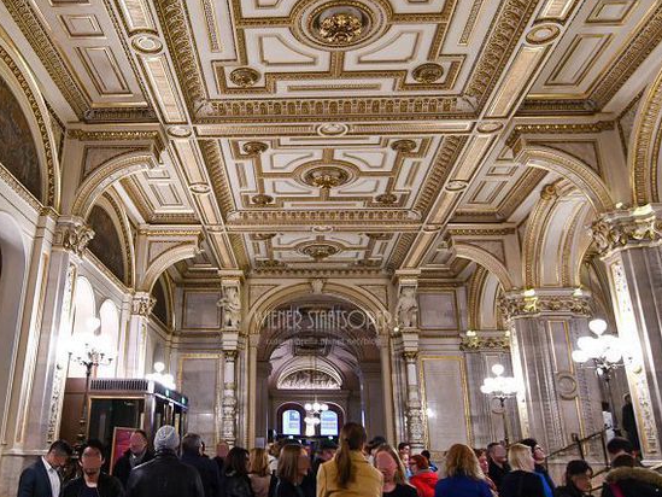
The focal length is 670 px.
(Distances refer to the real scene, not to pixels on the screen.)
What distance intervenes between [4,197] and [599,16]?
7298mm

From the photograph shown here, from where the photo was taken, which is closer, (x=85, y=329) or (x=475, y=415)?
(x=85, y=329)

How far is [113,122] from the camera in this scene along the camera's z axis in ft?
30.8

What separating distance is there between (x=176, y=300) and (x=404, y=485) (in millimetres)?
13778

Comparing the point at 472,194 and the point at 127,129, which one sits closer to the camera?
the point at 127,129

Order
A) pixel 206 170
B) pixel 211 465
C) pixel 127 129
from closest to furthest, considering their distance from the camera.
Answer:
pixel 211 465
pixel 127 129
pixel 206 170

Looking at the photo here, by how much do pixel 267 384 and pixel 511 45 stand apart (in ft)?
81.9

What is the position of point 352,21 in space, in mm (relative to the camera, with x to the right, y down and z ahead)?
(248, -2657, 7652)

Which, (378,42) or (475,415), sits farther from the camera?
(475,415)

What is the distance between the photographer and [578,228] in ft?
44.5

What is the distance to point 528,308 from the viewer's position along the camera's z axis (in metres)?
13.8

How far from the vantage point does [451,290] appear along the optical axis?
18752 mm

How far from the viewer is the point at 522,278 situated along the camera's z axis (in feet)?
46.0

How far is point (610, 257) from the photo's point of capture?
959cm

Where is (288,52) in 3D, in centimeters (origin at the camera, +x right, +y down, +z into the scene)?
(-54, -249, 827)

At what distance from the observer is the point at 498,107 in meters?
9.40

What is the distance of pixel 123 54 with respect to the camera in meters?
8.04

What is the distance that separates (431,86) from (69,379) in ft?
23.0

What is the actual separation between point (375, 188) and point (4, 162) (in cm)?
705

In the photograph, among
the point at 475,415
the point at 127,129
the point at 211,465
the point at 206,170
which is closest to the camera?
the point at 211,465

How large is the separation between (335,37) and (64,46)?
3.34m

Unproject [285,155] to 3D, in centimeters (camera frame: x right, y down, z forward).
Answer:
(-79, -161, 1128)

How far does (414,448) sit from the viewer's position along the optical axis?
16555mm
